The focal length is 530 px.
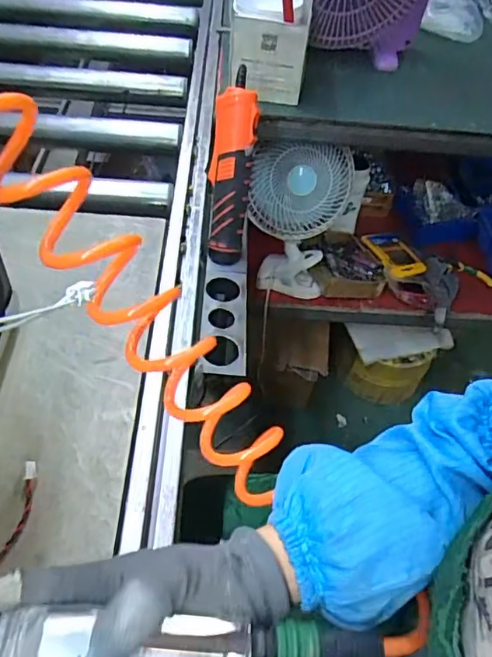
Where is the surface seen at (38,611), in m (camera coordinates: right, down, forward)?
(-0.109, 0.149, 0.281)

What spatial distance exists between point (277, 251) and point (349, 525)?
871 mm

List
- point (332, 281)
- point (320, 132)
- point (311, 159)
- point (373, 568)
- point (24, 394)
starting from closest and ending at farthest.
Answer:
point (373, 568) → point (24, 394) → point (320, 132) → point (311, 159) → point (332, 281)

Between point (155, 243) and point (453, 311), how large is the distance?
0.733 m

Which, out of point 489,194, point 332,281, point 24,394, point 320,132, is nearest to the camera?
point 24,394

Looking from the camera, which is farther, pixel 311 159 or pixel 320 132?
pixel 311 159

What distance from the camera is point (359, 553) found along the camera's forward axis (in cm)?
31.4

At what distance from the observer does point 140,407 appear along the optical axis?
484 mm

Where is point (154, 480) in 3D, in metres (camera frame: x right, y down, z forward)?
(-0.077, 0.128, 0.449)

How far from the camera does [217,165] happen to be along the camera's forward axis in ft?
2.022

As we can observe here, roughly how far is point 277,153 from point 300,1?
236mm

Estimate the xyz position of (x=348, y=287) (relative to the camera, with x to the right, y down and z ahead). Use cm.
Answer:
(20.7, -8.3, 107.6)

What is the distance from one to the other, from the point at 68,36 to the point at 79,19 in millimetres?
177

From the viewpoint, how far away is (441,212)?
1226mm

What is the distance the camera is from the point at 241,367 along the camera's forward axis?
555 millimetres

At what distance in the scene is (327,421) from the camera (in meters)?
1.338

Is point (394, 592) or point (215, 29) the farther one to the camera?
point (215, 29)

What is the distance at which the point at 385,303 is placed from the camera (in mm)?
1105

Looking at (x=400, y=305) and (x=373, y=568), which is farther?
(x=400, y=305)

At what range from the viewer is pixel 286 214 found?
0.972 meters

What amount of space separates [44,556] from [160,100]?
29.41 inches

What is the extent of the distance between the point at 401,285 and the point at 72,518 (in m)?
0.857

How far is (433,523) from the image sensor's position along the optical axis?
12.80 inches
